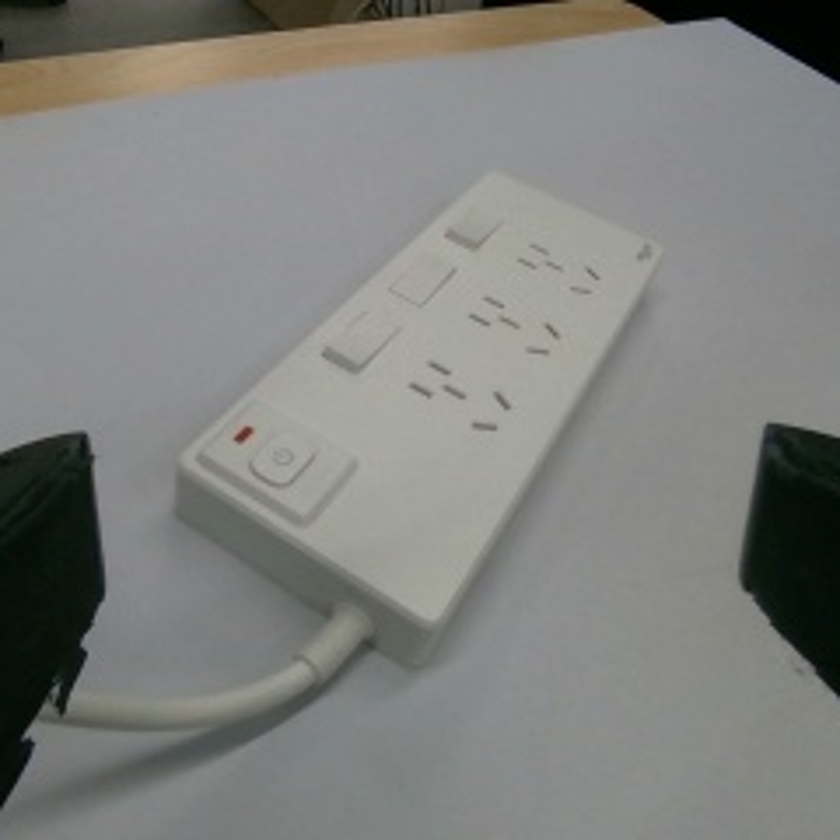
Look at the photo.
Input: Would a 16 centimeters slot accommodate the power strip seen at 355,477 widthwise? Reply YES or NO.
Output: YES
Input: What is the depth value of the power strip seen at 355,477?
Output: approximately 8.5 inches
